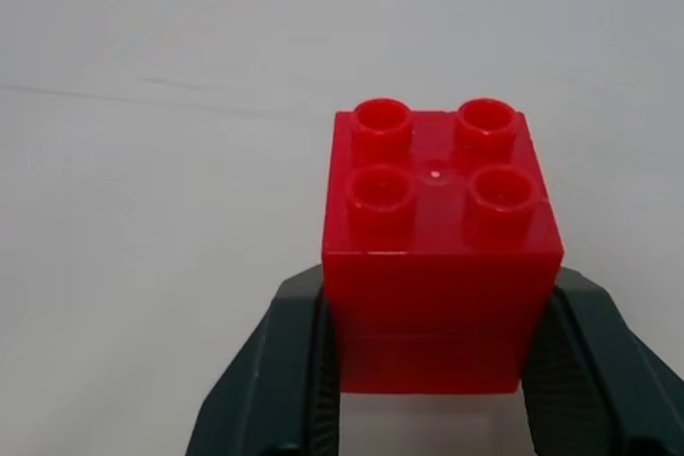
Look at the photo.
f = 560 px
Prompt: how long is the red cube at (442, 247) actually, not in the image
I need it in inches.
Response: 1.8 inches

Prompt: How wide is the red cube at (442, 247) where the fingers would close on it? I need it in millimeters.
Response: 30 millimeters

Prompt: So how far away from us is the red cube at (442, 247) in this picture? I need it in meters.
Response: 0.071 meters

